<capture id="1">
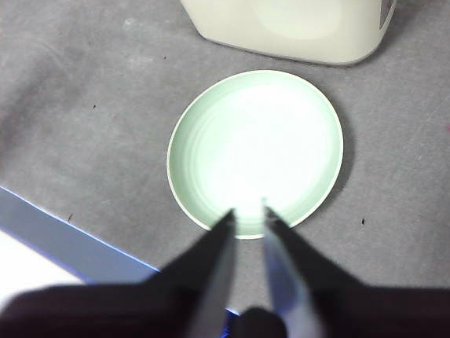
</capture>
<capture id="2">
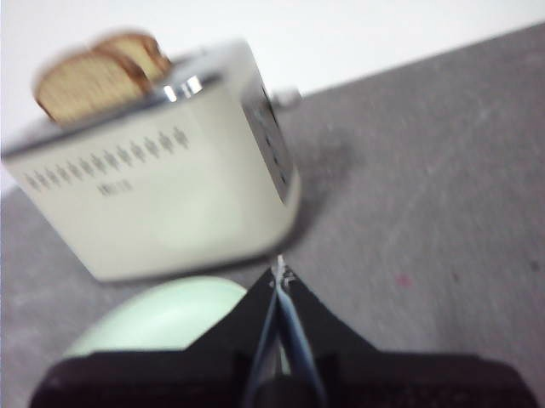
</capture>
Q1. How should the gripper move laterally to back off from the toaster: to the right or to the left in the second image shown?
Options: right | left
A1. right

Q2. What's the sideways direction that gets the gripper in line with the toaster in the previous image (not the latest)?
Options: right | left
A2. right

